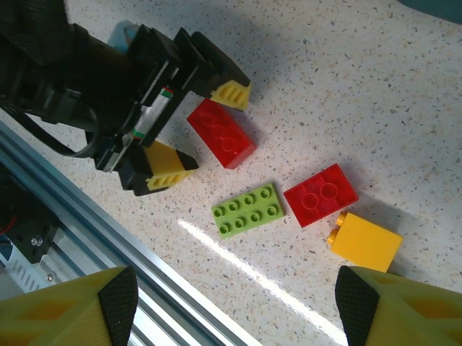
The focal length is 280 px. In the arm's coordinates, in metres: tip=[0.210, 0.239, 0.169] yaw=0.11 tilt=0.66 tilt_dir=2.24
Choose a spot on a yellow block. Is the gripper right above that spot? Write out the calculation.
Yellow block: at (362, 241)
Going straight down, the gripper lands at: (307, 231)
Gap right in the image ≈ 0.042 m
Gap up in the image ≈ -0.003 m
Image right, in the arm's axes = (cos(yaw), sin(yaw)) = (cos(0.11), sin(0.11)) = (0.994, 0.110)
Image up, in the arm's axes = (-sin(yaw), cos(yaw)) = (-0.110, 0.994)
Move = gap right × image right + gap up × image up = 0.042 × (0.994, 0.110) + (-0.003) × (-0.110, 0.994) = (0.042, 0.002) m
Goal = tip + move = (0.210, 0.239) + (0.042, 0.002) = (0.252, 0.241) m
Length of the move = √(0.042² + 0.002²) = 0.042 m
Lined up (within 0.02 m)? 0.042 ≥ 0.02, so no
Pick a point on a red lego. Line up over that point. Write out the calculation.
Red lego: at (326, 192)
Going straight down, the gripper lands at: (307, 231)
Gap right in the image ≈ 0.019 m
Gap up in the image ≈ 0.032 m
Image right, in the arm's axes = (cos(yaw), sin(yaw)) = (cos(0.11), sin(0.11)) = (0.994, 0.110)
Image up, in the arm's axes = (-sin(yaw), cos(yaw)) = (-0.110, 0.994)
Move = gap right × image right + gap up × image up = 0.019 × (0.994, 0.110) + 0.032 × (-0.110, 0.994) = (0.015, 0.034) m
Goal = tip + move = (0.210, 0.239) + (0.015, 0.034) = (0.225, 0.273) m
Length of the move = √(0.015² + 0.034²) = 0.037 m
Lined up before moving (within 0.02 m)? 0.037 ≥ 0.02, so no
